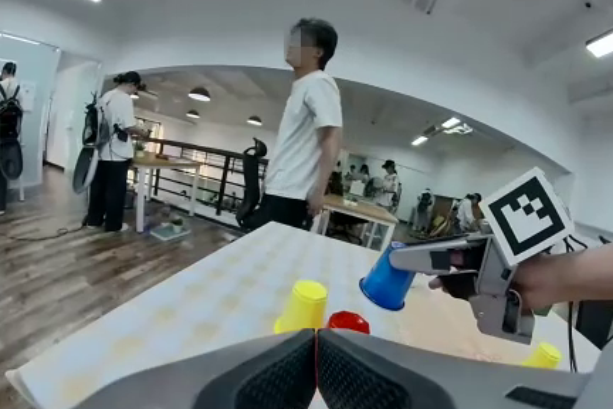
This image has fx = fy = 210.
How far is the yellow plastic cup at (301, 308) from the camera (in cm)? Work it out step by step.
Real size ≈ 4.9 cm
Opposite edges: (286, 306), (324, 311)
Size in pixels = √((324 − 286)² + (311 − 306)²) = 38 px
Depth = focal length × real size ÷ size in pixels = 210 × 4.9 ÷ 38 = 27.1 cm
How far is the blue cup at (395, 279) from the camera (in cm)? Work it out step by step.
Real size ≈ 5.3 cm
Opposite edges: (376, 264), (408, 289)
Size in pixels = √((408 − 376)² + (289 − 264)²) = 41 px
Depth = focal length × real size ÷ size in pixels = 210 × 5.3 ÷ 41 = 27.1 cm
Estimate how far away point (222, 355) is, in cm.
7.4
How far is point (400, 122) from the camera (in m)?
4.56
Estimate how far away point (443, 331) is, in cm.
36.6
